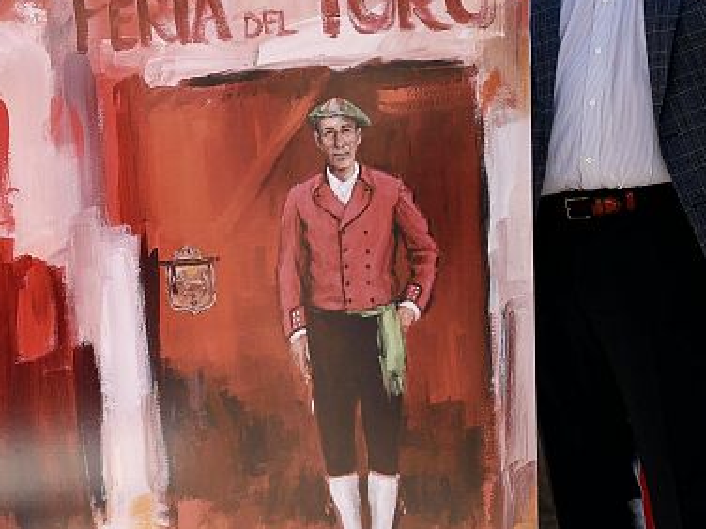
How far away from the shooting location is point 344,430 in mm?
2669

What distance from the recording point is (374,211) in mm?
2648

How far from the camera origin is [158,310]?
2.73 metres

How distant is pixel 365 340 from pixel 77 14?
870 millimetres

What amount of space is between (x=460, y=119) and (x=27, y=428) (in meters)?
1.06

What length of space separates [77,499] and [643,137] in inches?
52.3

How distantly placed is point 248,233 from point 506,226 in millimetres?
490

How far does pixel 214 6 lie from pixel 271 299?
0.59m

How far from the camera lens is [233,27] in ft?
8.83

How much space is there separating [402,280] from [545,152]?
0.44 m

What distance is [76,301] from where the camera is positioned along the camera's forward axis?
108 inches

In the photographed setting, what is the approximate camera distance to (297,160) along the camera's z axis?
2.67 m

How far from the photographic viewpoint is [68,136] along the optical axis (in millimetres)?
2743

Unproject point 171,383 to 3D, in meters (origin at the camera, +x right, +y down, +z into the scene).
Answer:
(-0.36, 0.24, 2.72)

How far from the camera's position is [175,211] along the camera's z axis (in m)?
2.71

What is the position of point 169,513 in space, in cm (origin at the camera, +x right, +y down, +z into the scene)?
(-36, 49, 271)

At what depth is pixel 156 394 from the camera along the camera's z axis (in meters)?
2.73

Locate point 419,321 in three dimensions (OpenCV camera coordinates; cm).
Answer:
(12, 11, 264)
